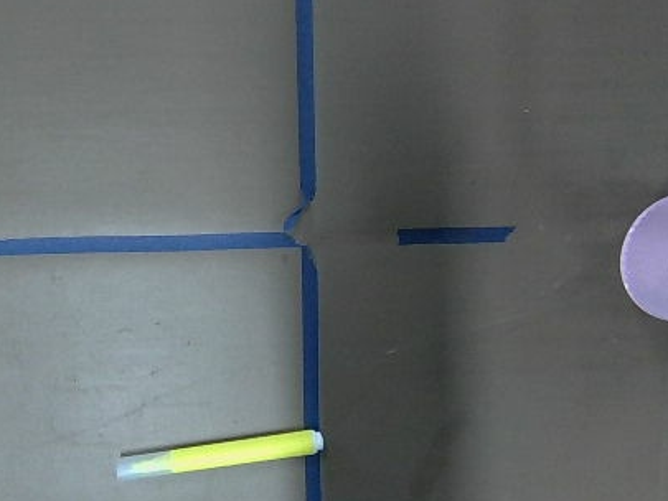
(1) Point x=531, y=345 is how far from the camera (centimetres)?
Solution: Around 49.6 centimetres.
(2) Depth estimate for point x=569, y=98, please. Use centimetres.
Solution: Looks like 47.9 centimetres.
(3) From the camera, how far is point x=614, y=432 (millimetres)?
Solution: It's roughly 507 millimetres from the lens.
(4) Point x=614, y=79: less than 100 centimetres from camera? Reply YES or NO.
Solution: YES
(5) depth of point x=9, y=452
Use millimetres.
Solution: The camera is 477 millimetres from point x=9, y=452.
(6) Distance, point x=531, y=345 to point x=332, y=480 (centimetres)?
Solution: Looks like 15.8 centimetres.
